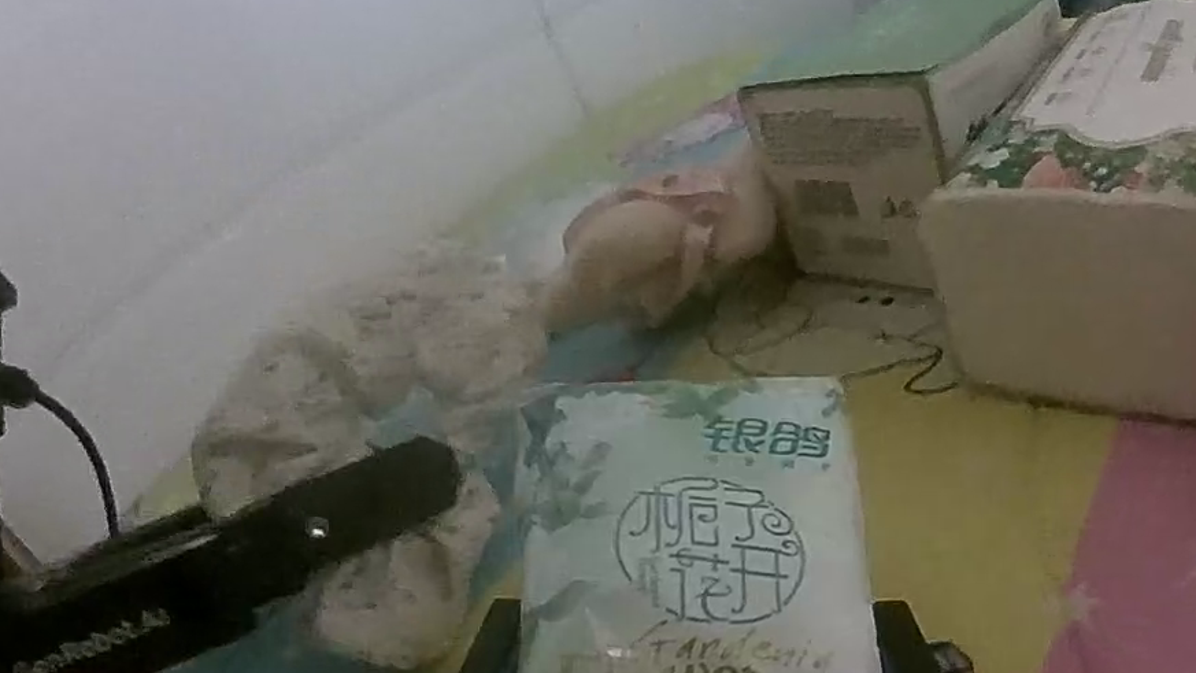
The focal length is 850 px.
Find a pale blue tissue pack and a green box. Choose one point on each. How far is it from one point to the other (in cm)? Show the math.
Pale blue tissue pack: pixel (704, 631), depth ≈ 9.9 cm
Green box: pixel (889, 124), depth ≈ 20.1 cm
Gap in the image plane ≈ 10.7 cm
Depth gap = 20.1 - 9.9 = 10.2 cm
Distance = √(gap in the image plane² + depth gap²) = √(10.7² + 10.2²) = 14.8 cm
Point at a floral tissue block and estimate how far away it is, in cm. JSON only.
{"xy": [1150, 206], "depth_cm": 13.3}
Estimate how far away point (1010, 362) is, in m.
0.179
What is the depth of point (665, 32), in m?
0.605
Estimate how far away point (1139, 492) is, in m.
0.151
